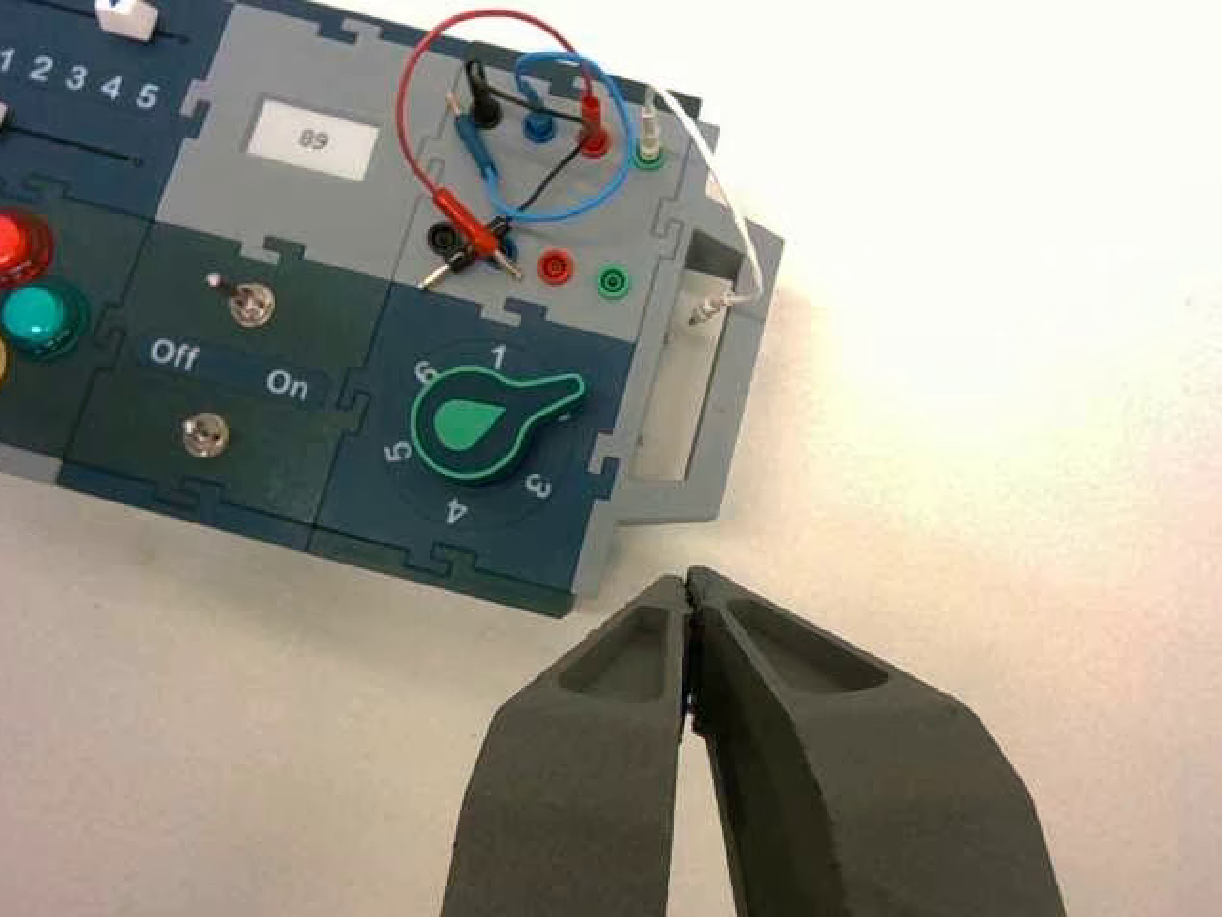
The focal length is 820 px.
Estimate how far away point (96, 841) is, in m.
0.358
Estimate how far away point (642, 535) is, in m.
0.390
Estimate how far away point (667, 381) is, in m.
0.378
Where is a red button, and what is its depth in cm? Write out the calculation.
Pixel: (10, 237)
Endpoints: (8, 211), (8, 285)
Apparent span = 285 - 211 = 74 px
Physical span ~ 2.9 cm
Depth = focal length * physical span / apparent span = 820 * 2.9 / 74 = 32.1 cm
